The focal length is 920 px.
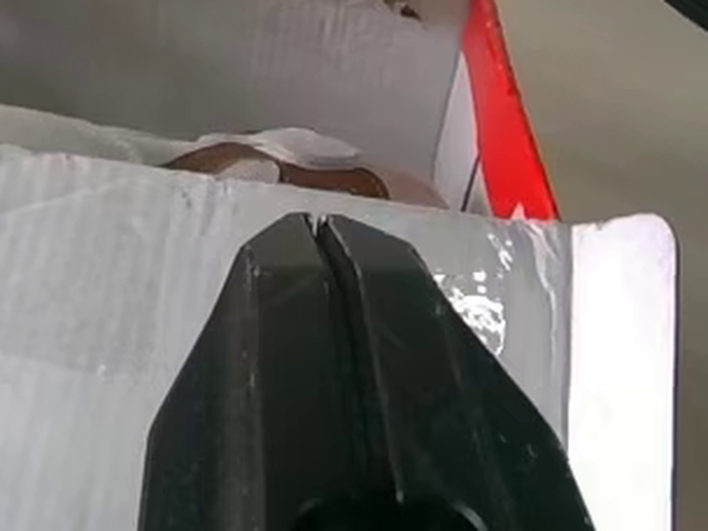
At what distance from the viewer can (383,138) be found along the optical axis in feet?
0.907

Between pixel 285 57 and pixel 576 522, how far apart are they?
0.709ft

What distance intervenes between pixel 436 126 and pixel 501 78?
0.214ft

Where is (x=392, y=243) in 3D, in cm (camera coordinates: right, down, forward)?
(0.3, -0.2, 8.3)

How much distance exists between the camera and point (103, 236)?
12.2cm

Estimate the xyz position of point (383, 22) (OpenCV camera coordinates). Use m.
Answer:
(0.008, -0.069, 0.258)

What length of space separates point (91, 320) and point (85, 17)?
16.4 centimetres

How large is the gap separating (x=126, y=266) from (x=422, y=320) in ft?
0.196

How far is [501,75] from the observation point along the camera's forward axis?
0.210 metres

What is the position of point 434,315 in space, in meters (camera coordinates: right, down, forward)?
(0.006, 0.004, 0.073)

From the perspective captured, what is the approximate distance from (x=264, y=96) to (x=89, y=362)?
16.9 cm

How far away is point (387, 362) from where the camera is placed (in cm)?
6.9

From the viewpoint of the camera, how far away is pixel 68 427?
0.365 feet

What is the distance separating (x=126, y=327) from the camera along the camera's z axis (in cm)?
11.7

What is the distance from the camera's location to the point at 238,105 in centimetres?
27.2

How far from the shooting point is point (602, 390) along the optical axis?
128 millimetres

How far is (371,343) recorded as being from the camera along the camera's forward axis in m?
0.070

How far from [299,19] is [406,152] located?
0.168ft
